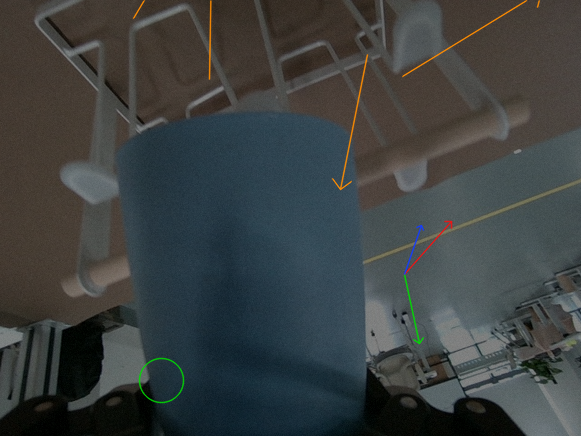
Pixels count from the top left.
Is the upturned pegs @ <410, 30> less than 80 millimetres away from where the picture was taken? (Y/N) N
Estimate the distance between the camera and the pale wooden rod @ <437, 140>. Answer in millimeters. 162
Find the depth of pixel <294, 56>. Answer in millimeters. 299
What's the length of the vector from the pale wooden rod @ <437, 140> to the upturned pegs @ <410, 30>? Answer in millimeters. 53
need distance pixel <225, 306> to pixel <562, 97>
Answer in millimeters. 521
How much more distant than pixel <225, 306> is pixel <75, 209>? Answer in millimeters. 302
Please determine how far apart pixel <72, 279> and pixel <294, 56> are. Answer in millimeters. 235
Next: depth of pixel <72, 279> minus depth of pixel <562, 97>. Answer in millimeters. -246
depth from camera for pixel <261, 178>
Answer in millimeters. 81
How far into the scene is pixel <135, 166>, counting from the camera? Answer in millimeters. 86
